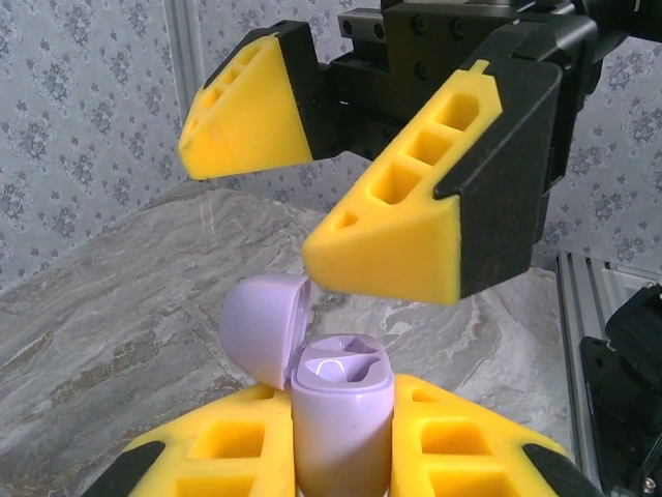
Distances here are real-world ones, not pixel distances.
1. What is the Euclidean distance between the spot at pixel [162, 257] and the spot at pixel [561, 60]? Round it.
Approx. 62 centimetres
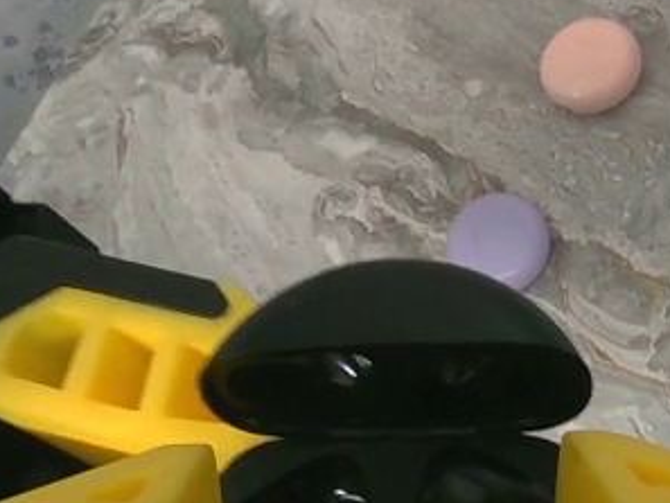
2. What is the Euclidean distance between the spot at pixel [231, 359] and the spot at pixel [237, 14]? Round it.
Approx. 52 centimetres
